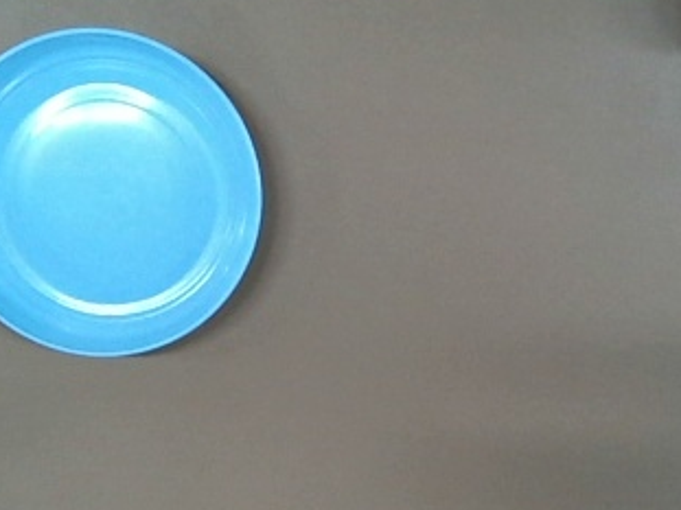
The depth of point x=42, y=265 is 0.538 metres.
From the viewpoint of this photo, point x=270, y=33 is 0.526 metres away.
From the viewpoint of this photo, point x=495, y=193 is 0.538 metres away.
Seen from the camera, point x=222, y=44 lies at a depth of 0.527 metres.
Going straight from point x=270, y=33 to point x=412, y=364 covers 0.227 metres.
